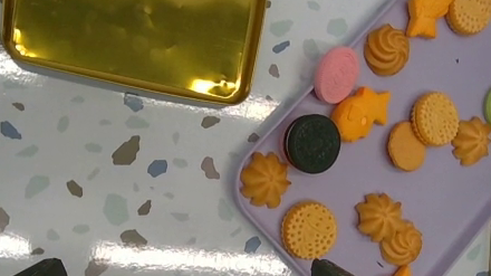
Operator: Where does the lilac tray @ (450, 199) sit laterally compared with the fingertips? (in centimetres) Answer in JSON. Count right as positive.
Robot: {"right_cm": 23.4}
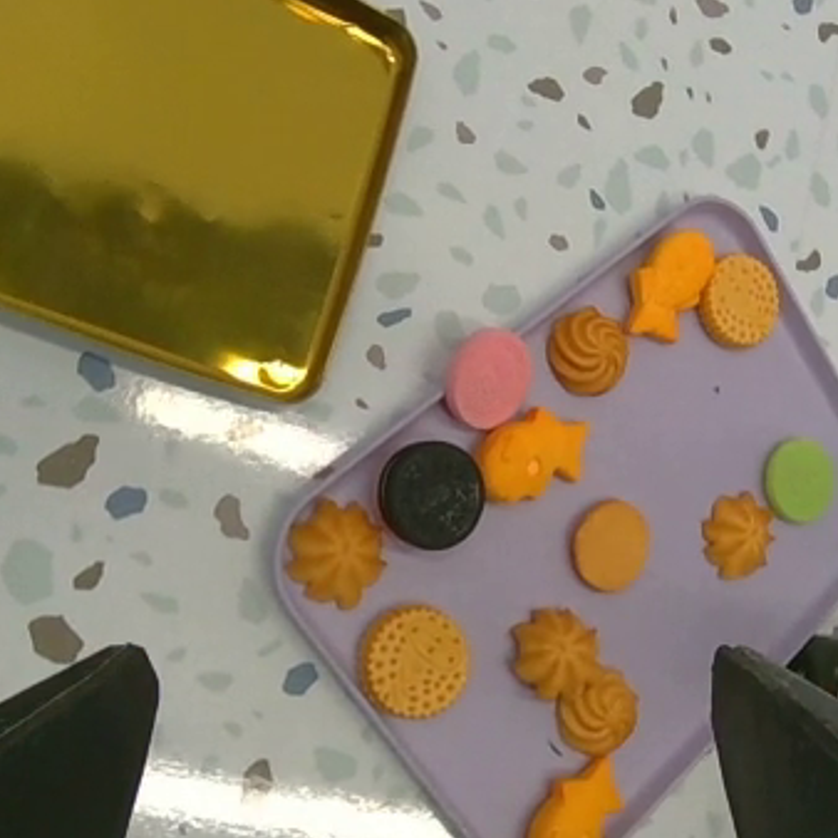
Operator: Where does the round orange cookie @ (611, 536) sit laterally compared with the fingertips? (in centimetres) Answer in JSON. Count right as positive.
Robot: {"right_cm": 7.0}
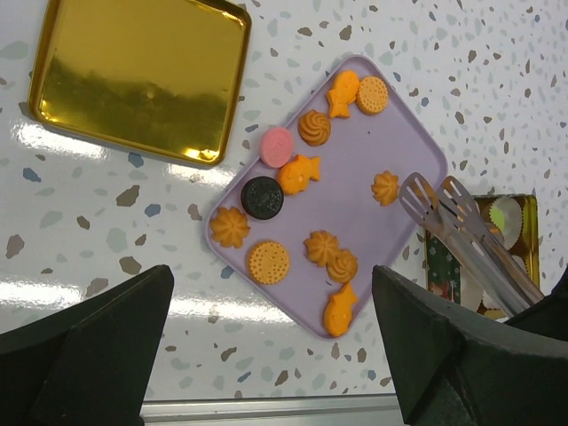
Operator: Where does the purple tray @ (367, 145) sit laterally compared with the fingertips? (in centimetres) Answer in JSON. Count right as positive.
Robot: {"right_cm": 11.0}
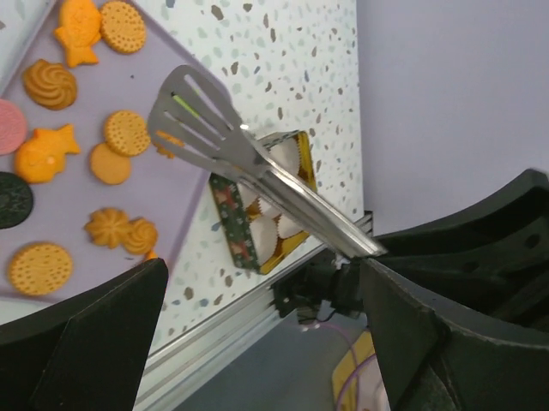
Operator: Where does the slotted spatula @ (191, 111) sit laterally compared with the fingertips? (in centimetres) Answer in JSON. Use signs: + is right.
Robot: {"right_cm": -4.8}
